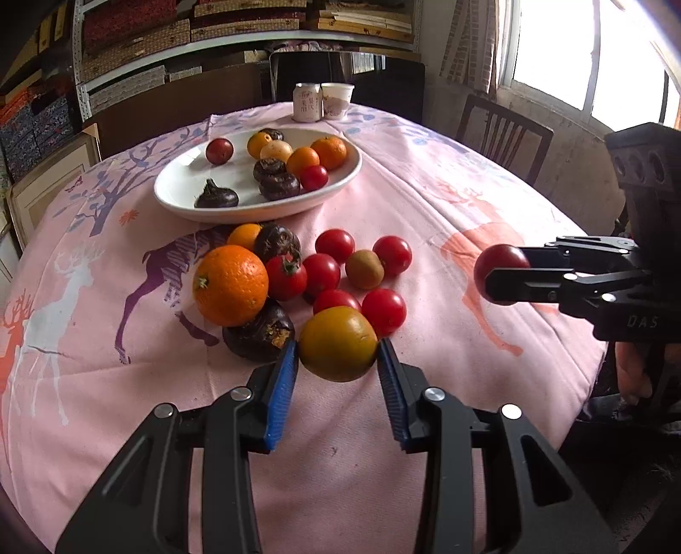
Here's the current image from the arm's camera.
**Question:** At what distance from the camera does the paper cup at (337, 100) appear?
**Answer:** Around 477 millimeters

**Question:** From this vantage point, how far off is the yellow-orange fruit at (337, 343)?
**Answer:** Around 108 millimeters

**Question:** Point (325, 394) is how far from the camera?
**Answer:** Around 140 millimeters

